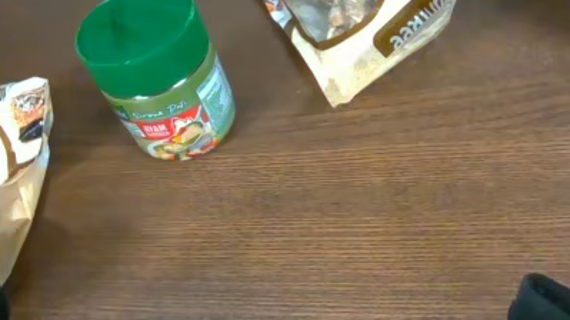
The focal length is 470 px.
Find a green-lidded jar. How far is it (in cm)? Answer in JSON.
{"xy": [143, 46], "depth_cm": 23.0}
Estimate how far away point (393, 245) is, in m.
0.228
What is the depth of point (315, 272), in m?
0.227
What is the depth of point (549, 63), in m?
0.277
